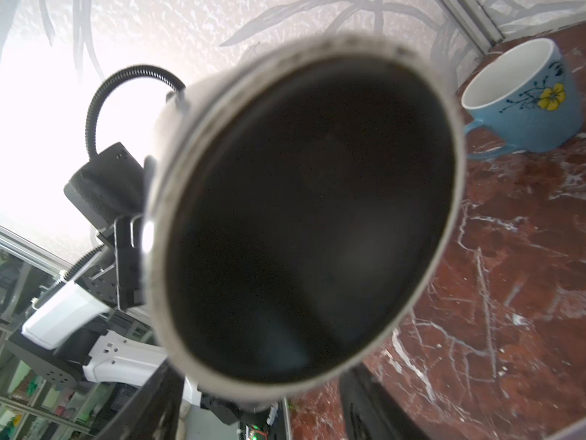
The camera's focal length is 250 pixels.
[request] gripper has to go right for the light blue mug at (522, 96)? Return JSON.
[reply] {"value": true}
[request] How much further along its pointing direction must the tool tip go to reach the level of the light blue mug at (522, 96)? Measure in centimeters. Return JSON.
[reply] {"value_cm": 22.4}
